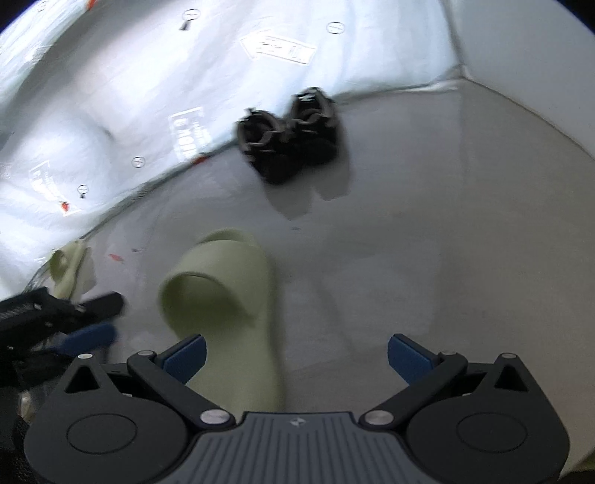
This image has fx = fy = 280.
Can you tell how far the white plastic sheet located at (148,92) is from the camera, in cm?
From the lens, the white plastic sheet located at (148,92) is about 45.4 centimeters away.
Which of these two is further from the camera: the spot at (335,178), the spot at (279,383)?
Of the spot at (335,178) and the spot at (279,383), the camera is farther from the spot at (335,178).
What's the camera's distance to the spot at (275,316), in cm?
From the lens, the spot at (275,316) is about 27.3 centimeters away.
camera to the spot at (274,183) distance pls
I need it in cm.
The spot at (274,183) lies at roughly 41.4 centimeters from the camera.
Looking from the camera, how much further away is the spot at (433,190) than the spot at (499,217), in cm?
The extra depth of the spot at (433,190) over the spot at (499,217) is 5.7 centimeters.
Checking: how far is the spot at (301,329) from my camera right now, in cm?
From the look of it, the spot at (301,329) is 25.3 centimeters from the camera.
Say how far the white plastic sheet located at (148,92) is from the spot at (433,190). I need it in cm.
The spot at (433,190) lies at a distance from the white plastic sheet located at (148,92) of about 58.9 centimeters.
